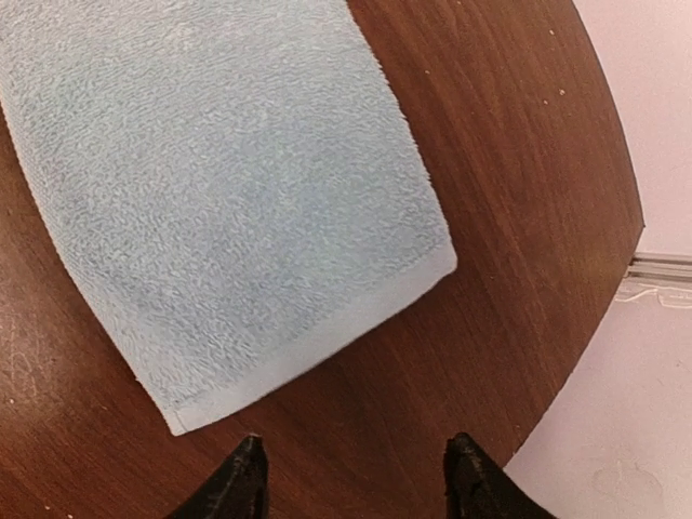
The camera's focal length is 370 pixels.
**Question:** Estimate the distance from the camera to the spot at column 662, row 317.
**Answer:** 32.6 centimetres

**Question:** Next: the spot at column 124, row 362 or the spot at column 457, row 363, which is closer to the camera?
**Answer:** the spot at column 124, row 362

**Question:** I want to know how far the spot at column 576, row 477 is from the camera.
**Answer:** 25.0 centimetres

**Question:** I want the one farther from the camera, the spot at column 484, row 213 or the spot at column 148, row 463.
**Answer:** the spot at column 484, row 213

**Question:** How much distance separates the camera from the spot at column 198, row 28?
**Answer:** 12.3 centimetres

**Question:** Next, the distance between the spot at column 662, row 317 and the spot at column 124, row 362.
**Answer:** 50.7 centimetres

